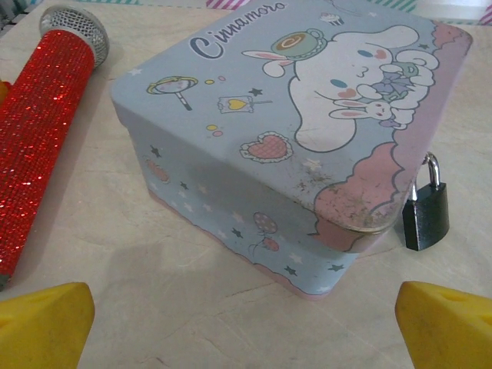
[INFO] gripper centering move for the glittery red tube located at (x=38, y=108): left by 0.125 meters, up by 0.035 meters
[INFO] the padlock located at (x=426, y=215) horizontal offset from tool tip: right by 0.097 meters
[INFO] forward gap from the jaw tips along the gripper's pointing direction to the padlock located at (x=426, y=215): 0.067 meters
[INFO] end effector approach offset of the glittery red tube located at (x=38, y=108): 0.118 meters
